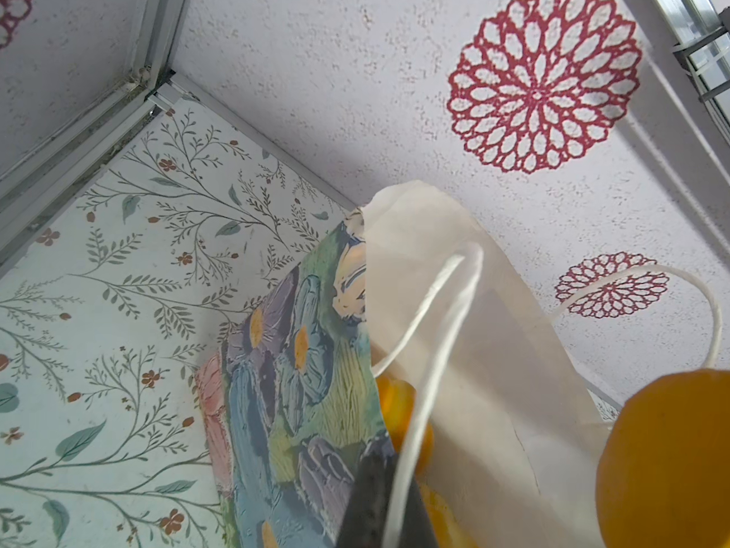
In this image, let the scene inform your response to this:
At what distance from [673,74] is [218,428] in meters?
0.556

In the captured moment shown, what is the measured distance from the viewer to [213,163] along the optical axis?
1.508ft

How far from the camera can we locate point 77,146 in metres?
0.405

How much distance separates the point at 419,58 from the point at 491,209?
0.237 m

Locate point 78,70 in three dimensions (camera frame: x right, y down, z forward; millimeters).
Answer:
(-288, -194, 388)

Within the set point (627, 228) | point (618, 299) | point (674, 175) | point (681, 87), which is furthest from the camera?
point (618, 299)

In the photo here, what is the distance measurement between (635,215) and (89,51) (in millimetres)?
696

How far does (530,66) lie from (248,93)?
359 mm

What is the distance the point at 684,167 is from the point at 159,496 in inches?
25.79

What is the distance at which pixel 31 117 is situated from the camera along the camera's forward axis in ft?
1.191

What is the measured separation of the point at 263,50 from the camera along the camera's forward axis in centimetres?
46.2

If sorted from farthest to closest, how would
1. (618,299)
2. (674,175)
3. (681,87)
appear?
(618,299)
(674,175)
(681,87)

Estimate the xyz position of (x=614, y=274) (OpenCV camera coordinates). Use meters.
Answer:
(0.420, 0.000, 0.608)

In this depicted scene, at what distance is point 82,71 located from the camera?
1.303ft

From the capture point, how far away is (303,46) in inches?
17.67

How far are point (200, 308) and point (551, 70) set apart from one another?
0.450 m

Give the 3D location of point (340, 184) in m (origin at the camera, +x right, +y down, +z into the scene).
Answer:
(-0.038, -0.132, 0.588)

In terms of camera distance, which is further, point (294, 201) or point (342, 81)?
point (294, 201)

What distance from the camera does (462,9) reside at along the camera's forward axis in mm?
385

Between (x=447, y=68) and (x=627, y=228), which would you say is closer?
(x=447, y=68)

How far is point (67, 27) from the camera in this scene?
0.336 m

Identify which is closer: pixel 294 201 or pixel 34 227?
pixel 34 227

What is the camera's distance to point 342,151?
0.545 metres
